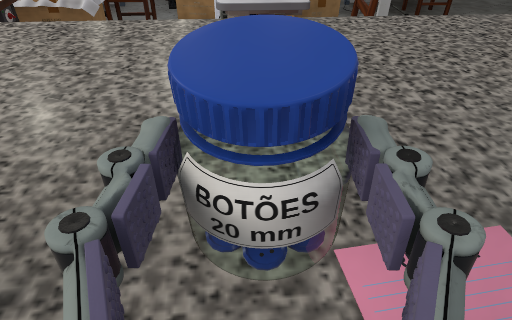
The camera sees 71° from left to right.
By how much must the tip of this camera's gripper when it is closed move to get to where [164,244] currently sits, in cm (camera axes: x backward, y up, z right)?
(-10.4, -5.9, -6.5)

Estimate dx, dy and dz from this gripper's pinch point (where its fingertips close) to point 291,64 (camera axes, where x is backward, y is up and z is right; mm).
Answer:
(31, 28, 8)

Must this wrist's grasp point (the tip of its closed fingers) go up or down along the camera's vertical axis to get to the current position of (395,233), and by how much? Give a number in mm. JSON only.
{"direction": "down", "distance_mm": 22}

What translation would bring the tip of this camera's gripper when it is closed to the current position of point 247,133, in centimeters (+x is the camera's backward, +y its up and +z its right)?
(3.8, 0.6, -0.5)

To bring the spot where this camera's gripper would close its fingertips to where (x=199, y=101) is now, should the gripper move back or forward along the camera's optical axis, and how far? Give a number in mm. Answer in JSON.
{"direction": "back", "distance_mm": 41}

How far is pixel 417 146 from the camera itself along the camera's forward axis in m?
0.339

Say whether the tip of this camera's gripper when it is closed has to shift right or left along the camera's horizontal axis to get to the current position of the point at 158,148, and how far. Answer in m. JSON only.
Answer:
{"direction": "left", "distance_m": 0.037}

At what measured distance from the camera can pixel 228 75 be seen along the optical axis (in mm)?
105

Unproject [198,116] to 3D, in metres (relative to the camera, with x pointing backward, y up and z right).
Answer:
(-0.104, 0.013, -0.017)

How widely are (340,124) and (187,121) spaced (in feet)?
0.168

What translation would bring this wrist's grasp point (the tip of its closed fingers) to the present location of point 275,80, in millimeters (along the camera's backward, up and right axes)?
(37, 22, 3)

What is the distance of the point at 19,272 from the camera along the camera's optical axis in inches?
8.86

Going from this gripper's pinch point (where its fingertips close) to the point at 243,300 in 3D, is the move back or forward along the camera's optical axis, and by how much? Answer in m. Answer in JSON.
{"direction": "forward", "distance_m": 0.072}

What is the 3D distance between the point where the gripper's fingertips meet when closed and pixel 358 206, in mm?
159

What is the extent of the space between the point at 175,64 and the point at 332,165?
0.200 ft

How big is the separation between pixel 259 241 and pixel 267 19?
0.082m

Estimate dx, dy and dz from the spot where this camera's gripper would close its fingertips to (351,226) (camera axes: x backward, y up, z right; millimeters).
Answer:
(-119, -50, 67)

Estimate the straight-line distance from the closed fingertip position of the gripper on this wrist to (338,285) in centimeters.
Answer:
12.3

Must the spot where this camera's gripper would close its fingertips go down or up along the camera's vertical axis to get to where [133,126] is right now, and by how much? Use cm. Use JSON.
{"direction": "up", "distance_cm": 3.3}

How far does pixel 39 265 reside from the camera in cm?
22.9
